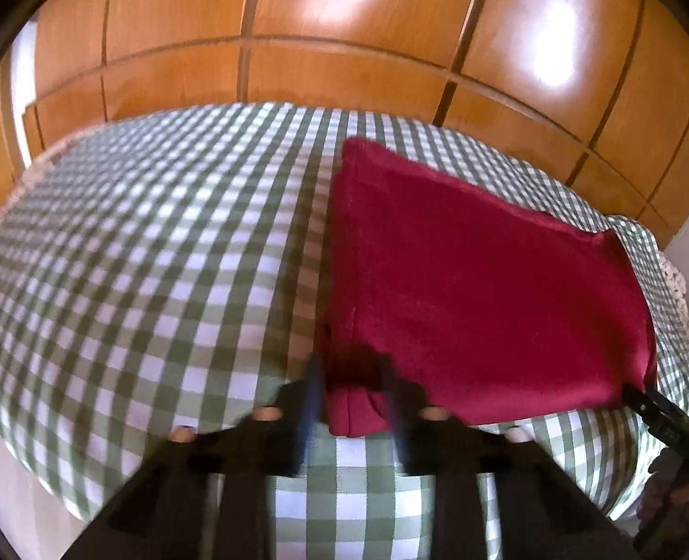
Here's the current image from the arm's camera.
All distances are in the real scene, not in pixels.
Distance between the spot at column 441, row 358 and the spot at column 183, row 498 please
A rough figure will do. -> Around 13 cm, point to point.
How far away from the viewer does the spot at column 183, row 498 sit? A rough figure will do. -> Approximately 4 cm.
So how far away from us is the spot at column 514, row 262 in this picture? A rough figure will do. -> It's about 20 cm away.
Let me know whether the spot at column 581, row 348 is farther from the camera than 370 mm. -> no
